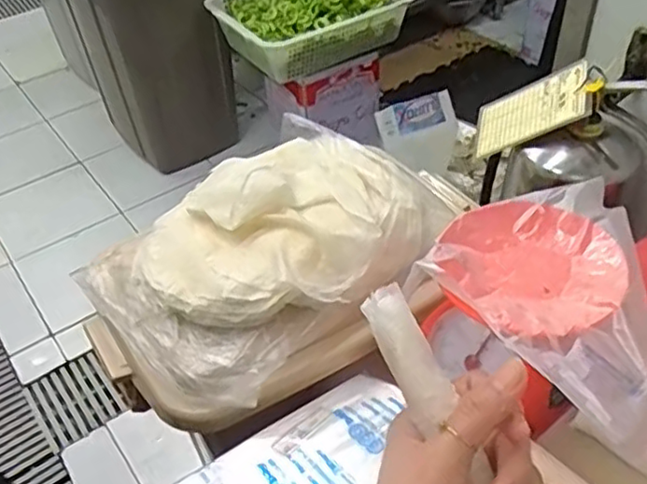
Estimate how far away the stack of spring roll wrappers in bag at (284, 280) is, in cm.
76.1
